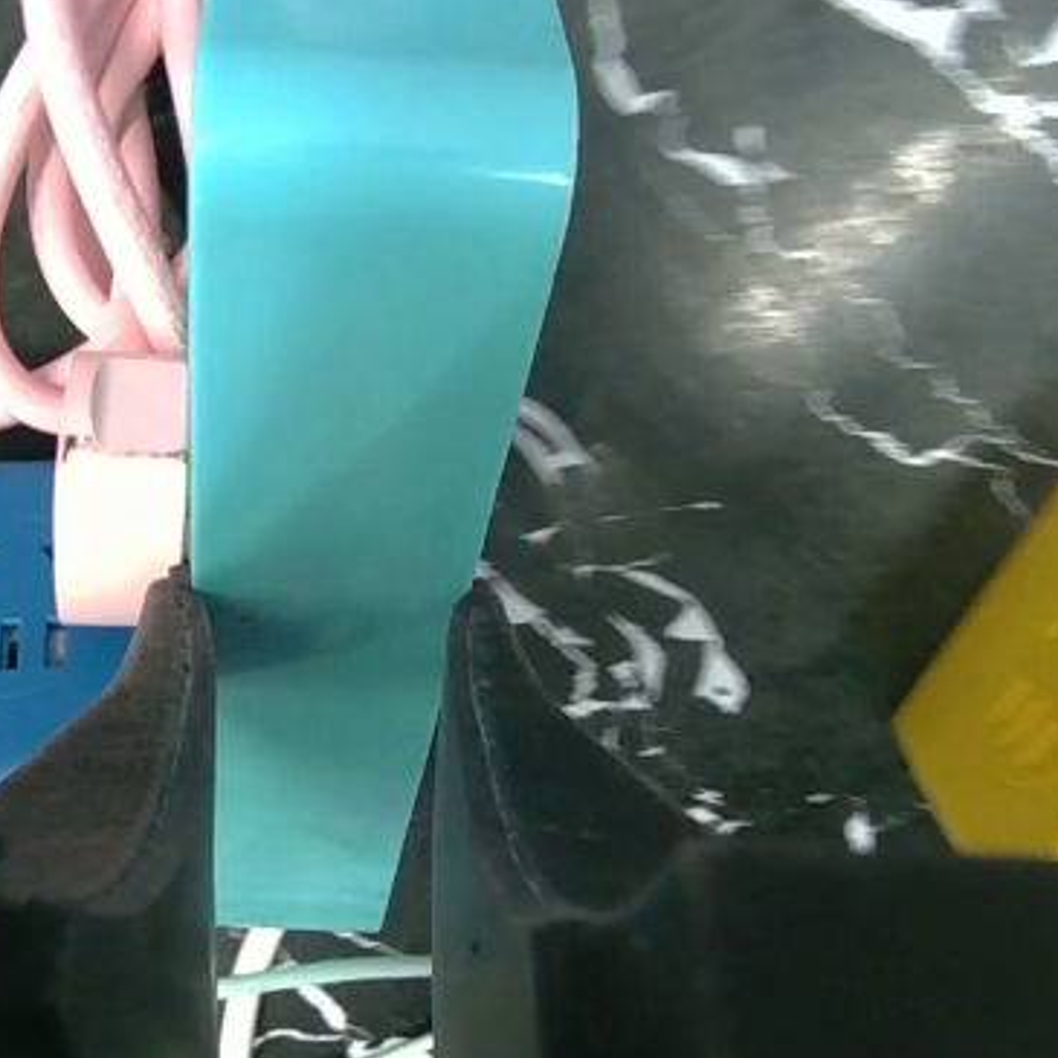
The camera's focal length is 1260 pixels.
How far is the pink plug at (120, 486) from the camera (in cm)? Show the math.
Real size ≈ 3.9 cm
Edges: (120, 355), (120, 624)
Apparent size = 624 − 355 = 269 px
Depth = focal length × real size ÷ apparent size = 1260 × 3.9 ÷ 269 = 18.3 cm
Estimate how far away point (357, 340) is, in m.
0.108
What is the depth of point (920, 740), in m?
0.212
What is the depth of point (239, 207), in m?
0.099
